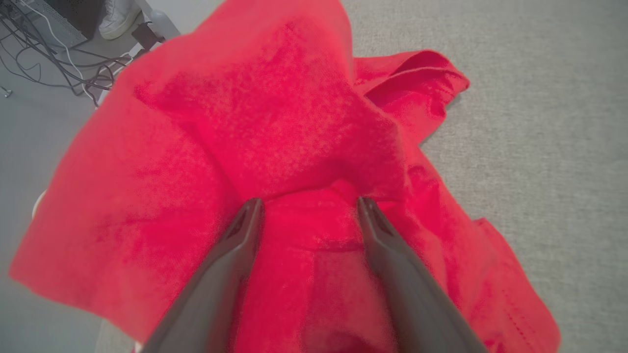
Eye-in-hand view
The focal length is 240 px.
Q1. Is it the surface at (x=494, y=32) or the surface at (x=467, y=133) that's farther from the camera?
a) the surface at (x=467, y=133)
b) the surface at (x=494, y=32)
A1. b) the surface at (x=494, y=32)

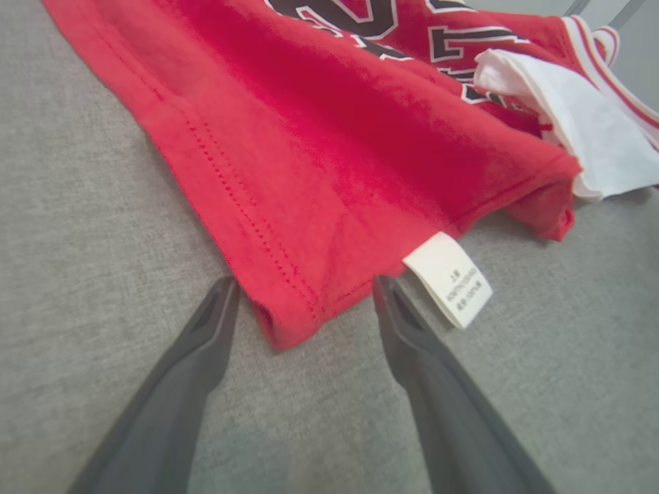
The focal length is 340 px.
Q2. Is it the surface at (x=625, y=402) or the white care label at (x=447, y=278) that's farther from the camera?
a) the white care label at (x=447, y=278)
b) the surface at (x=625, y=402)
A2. b) the surface at (x=625, y=402)

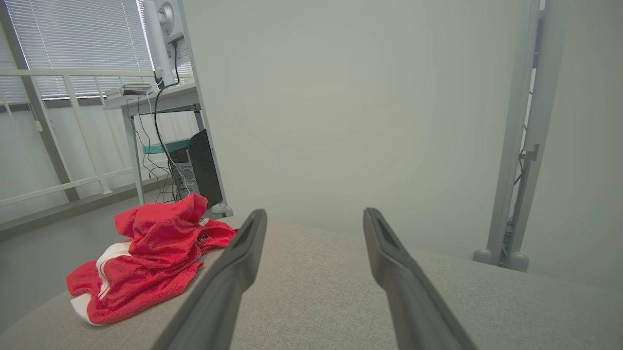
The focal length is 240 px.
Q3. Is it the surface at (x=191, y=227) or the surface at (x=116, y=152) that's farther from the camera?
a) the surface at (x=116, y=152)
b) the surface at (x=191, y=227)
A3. a) the surface at (x=116, y=152)

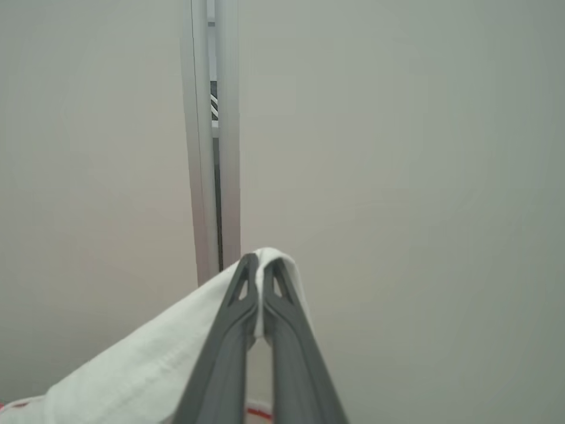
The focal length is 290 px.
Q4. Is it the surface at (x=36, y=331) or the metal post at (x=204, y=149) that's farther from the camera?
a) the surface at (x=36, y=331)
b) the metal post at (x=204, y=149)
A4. a) the surface at (x=36, y=331)

